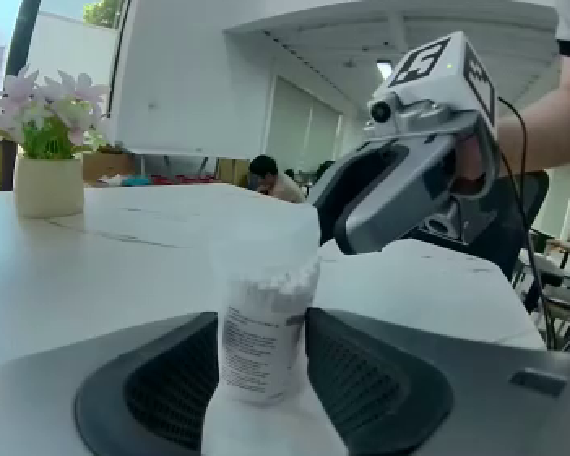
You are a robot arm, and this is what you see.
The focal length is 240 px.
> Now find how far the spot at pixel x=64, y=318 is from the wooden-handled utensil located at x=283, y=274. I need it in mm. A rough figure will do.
I can't spot any wooden-handled utensil.
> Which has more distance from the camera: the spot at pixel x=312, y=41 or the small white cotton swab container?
the spot at pixel x=312, y=41
